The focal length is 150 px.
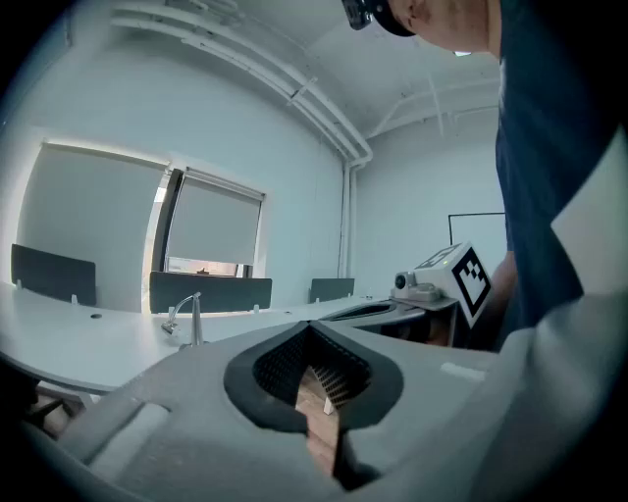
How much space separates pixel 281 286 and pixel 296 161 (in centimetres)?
128.8

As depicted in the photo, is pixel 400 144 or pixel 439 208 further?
pixel 400 144

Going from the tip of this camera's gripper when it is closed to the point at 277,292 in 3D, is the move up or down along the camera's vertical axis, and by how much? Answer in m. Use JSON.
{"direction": "down", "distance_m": 0.320}

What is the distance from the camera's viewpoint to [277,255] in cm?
124.7

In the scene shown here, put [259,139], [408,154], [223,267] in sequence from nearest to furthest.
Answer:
[259,139] → [223,267] → [408,154]

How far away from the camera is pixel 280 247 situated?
1272 mm

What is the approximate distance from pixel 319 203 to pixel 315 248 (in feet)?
1.748

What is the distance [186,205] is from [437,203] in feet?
8.177

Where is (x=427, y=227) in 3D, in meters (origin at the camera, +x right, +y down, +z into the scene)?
(1.350, -0.253, 1.486)

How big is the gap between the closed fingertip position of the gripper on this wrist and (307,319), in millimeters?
962

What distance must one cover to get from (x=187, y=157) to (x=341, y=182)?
6.181 feet

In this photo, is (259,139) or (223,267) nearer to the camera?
(259,139)

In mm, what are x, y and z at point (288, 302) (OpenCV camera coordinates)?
(-219, 491, 1312)

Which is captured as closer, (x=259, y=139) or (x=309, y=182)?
(x=259, y=139)

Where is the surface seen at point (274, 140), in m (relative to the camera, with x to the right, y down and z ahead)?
(-0.374, -1.060, 1.228)

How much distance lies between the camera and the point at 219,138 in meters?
0.862

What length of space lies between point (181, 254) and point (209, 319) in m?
0.516

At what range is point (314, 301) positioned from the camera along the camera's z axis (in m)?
1.400

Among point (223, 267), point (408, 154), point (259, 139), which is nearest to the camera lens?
point (259, 139)

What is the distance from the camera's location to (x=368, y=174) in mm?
2071

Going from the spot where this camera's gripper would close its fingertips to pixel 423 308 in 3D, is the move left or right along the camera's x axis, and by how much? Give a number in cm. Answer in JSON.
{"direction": "right", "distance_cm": 9.0}

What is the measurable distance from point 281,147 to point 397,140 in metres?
1.810

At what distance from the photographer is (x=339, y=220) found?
195.3 centimetres

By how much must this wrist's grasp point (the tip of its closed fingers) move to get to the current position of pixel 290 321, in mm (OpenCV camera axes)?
(-152, 422, 807)

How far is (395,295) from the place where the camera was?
0.562ft

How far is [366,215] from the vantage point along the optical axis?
201.6 cm

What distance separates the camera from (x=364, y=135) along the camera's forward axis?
6.192ft
